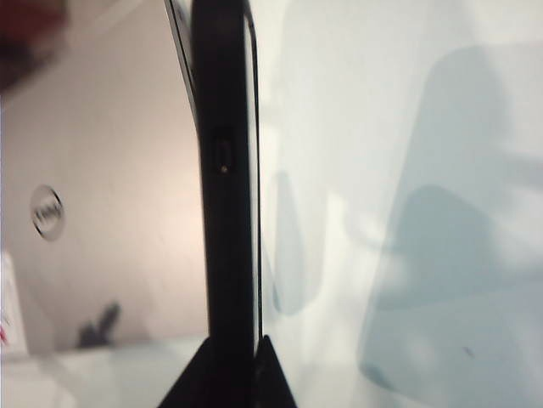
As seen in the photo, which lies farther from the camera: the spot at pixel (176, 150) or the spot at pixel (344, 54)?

spot at pixel (176, 150)

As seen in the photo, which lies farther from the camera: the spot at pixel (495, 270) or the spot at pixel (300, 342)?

spot at pixel (300, 342)

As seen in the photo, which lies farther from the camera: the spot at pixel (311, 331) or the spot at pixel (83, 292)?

spot at pixel (83, 292)

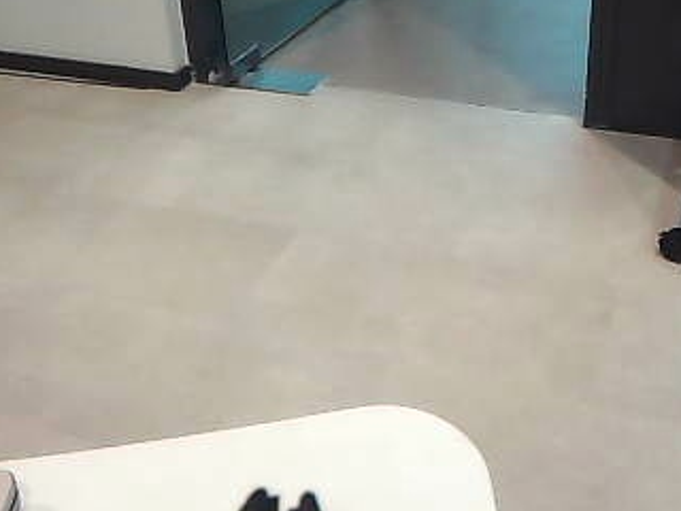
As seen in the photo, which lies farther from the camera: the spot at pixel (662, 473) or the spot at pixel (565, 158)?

spot at pixel (565, 158)

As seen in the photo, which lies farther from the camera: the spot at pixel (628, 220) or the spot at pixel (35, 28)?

spot at pixel (35, 28)

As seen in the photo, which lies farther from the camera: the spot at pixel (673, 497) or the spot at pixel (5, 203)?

spot at pixel (5, 203)

